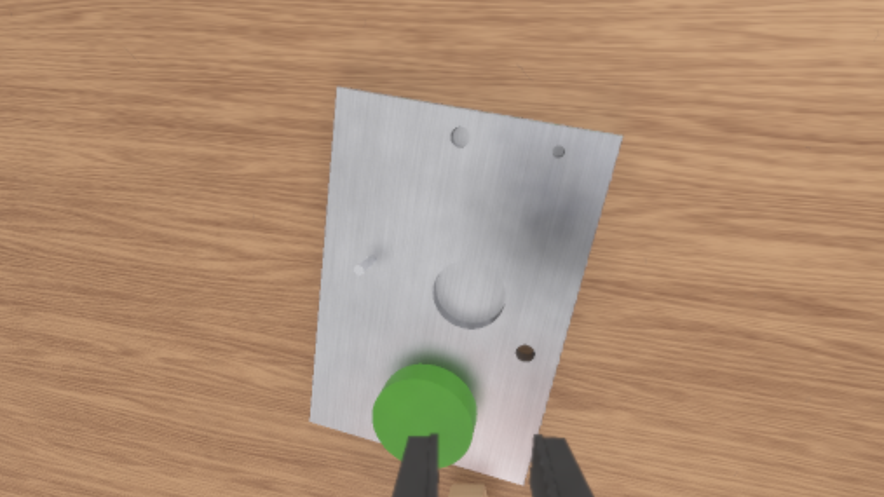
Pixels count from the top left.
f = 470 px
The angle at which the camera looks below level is 70 degrees.
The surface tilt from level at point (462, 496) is 90 degrees.
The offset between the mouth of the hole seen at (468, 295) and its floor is 0.7 cm.
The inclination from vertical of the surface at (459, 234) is 90 degrees.
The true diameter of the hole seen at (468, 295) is 3.4 cm.
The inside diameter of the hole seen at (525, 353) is 0.9 cm.
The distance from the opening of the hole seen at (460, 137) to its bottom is 0.6 cm.
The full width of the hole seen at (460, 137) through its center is 0.9 cm.
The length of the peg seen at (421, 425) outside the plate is 1.5 cm.
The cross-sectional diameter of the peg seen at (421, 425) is 5.1 cm.
